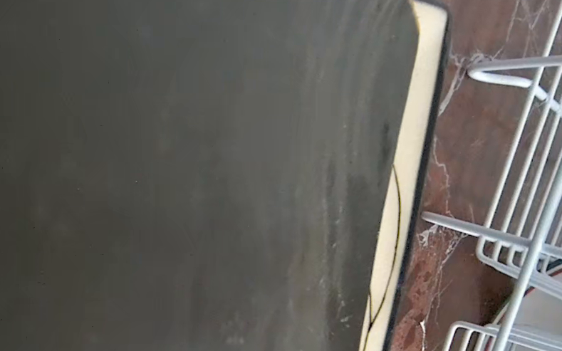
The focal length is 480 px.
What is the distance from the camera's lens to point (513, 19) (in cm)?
33.8

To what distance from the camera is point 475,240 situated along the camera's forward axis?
373mm

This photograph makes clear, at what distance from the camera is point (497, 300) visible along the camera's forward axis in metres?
0.434

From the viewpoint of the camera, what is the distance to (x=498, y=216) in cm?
39.4

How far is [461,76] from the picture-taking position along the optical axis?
0.306 m

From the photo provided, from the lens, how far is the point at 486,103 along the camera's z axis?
338mm

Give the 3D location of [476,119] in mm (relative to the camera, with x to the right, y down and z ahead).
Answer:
(108, -26, 333)

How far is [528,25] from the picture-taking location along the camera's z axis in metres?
0.357

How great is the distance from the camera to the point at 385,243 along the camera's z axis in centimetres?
22.7

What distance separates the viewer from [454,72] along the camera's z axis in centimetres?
30.0
